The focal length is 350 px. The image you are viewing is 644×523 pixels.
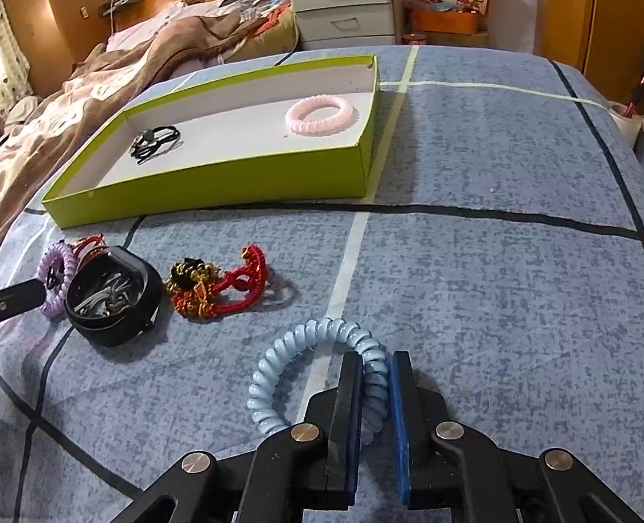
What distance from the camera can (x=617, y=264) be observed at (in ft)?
0.408

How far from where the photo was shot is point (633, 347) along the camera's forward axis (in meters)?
0.099

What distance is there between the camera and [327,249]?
16.9 cm

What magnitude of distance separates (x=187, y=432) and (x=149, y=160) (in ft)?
0.797

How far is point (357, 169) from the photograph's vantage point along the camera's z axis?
173mm

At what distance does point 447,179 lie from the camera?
184mm

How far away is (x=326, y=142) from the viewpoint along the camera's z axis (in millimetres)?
229

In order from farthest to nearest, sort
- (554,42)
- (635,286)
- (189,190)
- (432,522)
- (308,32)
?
(308,32) > (554,42) > (189,190) > (635,286) > (432,522)

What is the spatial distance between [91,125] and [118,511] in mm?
795

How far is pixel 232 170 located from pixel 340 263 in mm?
79

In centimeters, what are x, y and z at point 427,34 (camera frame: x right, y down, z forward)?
(41.8, -99.4, 124.8)

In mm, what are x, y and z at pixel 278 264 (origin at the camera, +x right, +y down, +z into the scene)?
(-21, 1, 170)

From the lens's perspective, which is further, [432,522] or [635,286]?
[635,286]

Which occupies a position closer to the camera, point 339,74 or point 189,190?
point 189,190

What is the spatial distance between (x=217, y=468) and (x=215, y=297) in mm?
104

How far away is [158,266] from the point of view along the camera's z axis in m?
0.188

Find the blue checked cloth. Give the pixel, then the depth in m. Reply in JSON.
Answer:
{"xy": [490, 245], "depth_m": 0.149}

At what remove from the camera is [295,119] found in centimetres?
25.1

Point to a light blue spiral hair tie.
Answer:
[295, 348]
